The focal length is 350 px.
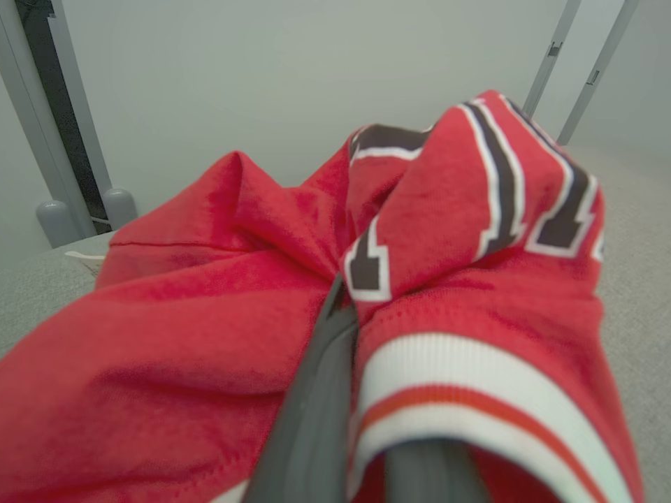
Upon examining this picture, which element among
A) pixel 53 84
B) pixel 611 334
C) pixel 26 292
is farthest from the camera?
pixel 53 84

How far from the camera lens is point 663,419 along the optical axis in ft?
0.586

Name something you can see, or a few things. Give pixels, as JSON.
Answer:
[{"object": "clothing", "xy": [456, 230]}]

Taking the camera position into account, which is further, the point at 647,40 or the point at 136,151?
the point at 647,40

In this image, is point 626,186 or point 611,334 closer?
point 611,334

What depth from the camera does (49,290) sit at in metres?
0.244

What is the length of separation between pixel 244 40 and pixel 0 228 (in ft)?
1.380

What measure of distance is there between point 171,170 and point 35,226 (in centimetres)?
19.6

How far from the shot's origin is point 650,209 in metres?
0.387

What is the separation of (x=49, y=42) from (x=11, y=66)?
0.050 m

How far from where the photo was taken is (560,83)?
891 millimetres

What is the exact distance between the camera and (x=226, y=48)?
1.603 ft

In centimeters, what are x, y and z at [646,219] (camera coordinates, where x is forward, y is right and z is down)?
(36.4, 37.0, -3.8)

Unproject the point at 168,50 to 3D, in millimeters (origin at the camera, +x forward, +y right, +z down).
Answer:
(457, -219, -263)

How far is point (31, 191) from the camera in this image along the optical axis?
0.477 m

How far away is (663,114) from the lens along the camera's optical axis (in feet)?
2.272

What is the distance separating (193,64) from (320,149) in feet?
0.862

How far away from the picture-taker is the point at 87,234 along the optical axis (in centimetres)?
55.2
